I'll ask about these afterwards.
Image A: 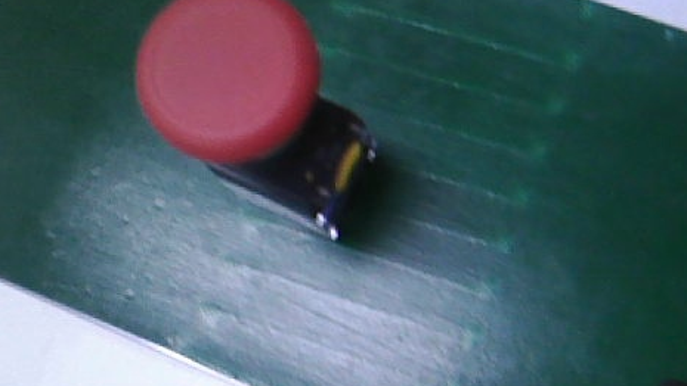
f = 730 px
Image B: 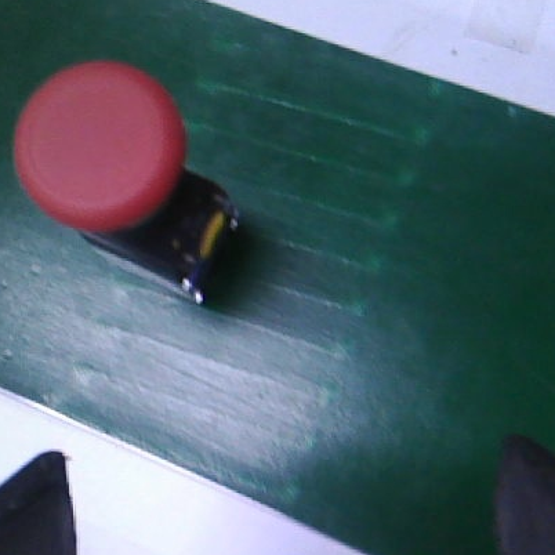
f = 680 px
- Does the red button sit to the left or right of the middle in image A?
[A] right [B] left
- [B]
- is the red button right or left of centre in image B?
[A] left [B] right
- [A]
